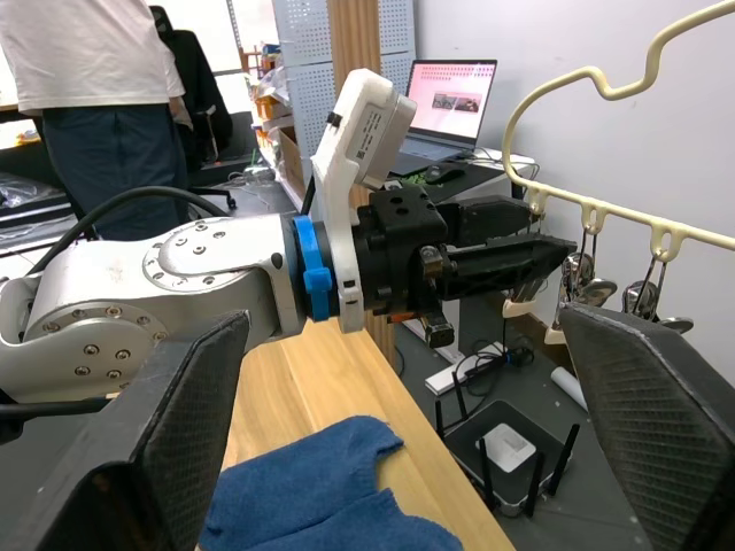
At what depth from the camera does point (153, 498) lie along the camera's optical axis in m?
0.060

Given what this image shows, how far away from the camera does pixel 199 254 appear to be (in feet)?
0.669

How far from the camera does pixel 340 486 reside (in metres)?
0.359

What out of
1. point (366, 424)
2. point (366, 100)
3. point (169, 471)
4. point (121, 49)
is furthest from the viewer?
point (121, 49)

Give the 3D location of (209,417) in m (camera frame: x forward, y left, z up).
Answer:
(0.080, 0.028, -0.026)

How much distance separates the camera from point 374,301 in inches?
8.66

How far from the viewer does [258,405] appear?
45.7 cm

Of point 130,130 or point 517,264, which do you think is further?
point 130,130

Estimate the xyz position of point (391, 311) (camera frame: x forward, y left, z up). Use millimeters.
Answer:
(230, -12, -20)

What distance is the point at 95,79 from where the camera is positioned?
1019 mm

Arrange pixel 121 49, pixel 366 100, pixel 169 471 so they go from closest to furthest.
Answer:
1. pixel 169 471
2. pixel 366 100
3. pixel 121 49

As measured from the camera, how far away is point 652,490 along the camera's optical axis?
2.88 inches

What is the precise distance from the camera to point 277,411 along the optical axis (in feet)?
1.475

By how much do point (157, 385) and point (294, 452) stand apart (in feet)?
1.179

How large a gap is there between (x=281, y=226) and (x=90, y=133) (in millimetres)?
1077

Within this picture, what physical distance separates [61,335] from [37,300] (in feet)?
0.079

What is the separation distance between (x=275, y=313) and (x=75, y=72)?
1.103 metres

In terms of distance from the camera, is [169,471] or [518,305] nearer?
[169,471]

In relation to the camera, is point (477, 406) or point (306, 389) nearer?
point (306, 389)

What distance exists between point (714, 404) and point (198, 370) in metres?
0.079

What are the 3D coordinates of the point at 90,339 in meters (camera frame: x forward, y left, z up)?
(0.184, 0.115, -0.027)

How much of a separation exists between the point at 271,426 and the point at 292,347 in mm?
118

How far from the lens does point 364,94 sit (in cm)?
18.9
